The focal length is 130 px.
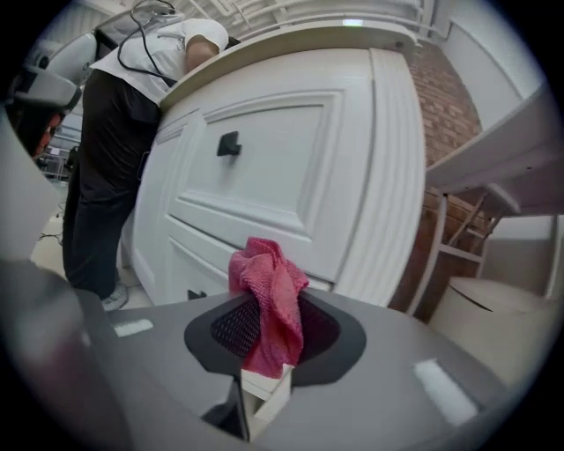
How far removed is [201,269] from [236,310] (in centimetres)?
14.2

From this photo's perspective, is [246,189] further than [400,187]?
Yes

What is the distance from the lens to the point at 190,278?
19.0 centimetres

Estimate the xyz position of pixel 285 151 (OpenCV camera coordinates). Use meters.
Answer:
(0.004, -0.074, 0.134)

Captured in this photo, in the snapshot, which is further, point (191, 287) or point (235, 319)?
point (191, 287)

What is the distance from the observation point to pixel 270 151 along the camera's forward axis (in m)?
0.141

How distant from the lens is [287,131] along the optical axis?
0.439ft

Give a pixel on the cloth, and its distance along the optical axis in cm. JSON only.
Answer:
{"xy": [266, 300], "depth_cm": 8.8}

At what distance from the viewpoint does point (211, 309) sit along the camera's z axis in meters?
0.063

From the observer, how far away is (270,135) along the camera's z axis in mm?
142

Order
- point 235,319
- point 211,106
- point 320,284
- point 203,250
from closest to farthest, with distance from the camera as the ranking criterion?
1. point 235,319
2. point 320,284
3. point 203,250
4. point 211,106

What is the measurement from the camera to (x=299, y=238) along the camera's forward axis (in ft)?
0.401

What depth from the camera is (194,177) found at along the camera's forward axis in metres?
0.194

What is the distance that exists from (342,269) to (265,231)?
0.269 feet

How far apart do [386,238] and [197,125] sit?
0.348m

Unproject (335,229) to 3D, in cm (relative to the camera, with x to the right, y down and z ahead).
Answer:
(4.6, 0.8, 11.0)

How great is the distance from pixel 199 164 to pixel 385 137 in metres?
0.252

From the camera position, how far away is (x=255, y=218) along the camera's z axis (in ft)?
0.462
